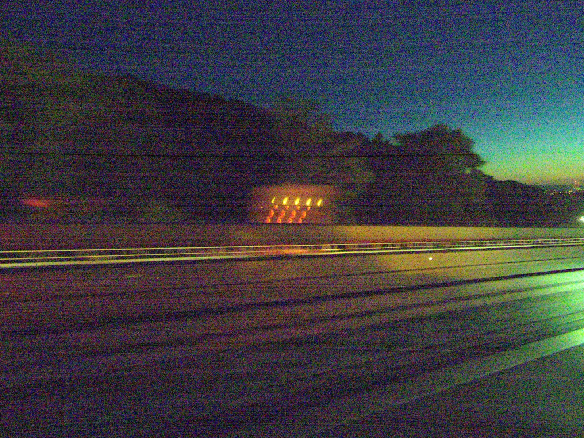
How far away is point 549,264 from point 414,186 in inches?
2090

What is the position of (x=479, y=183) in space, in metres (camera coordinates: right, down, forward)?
(27.81, -5.05, 54.73)

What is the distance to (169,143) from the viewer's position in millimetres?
49859

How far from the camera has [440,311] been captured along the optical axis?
14.4ft

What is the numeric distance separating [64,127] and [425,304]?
31.4 meters

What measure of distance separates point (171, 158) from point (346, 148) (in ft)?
79.2

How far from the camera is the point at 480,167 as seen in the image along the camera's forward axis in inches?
2359

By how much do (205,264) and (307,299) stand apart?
1.18 meters

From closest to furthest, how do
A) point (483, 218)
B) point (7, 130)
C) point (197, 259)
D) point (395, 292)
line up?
point (197, 259) < point (395, 292) < point (7, 130) < point (483, 218)

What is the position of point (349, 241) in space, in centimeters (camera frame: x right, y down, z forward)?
(60, 23, 378)

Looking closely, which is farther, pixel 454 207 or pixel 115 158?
pixel 454 207

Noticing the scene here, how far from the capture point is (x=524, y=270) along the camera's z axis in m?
5.46

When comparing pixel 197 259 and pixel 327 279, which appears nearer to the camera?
pixel 197 259

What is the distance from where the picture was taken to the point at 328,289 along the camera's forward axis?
351 centimetres

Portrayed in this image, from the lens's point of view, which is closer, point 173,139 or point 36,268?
point 36,268

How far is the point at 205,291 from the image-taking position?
2848mm

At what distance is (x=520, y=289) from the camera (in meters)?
5.47

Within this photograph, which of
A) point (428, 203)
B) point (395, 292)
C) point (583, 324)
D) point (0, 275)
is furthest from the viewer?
point (428, 203)

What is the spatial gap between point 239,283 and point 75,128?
3890cm

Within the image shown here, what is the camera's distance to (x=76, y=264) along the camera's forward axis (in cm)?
234

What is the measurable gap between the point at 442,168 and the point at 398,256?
177 ft

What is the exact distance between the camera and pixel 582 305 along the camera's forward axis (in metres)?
6.80

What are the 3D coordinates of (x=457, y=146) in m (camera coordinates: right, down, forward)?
(25.83, -10.92, 57.59)
